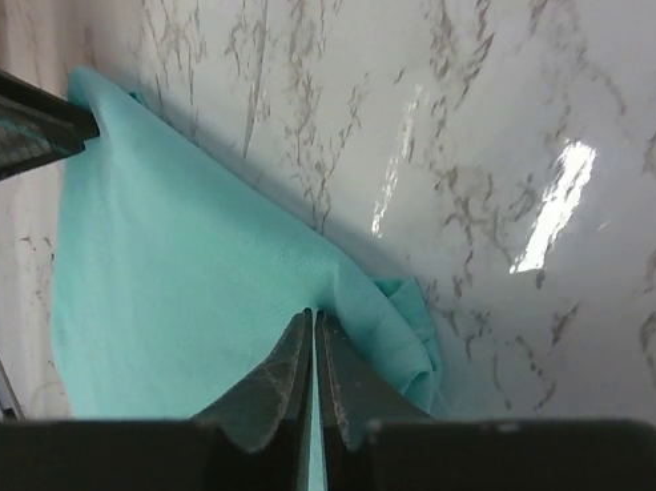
distance camera to pixel (552, 159) (metres) = 0.104
viewer distance to pixel (515, 410) (metres) = 0.118
pixel (224, 406) distance from viewpoint (metres) = 0.083
pixel (7, 163) depth from viewpoint (metres) = 0.223
pixel (67, 178) z-depth (metres) = 0.270
depth to pixel (40, 35) (metres) = 0.329
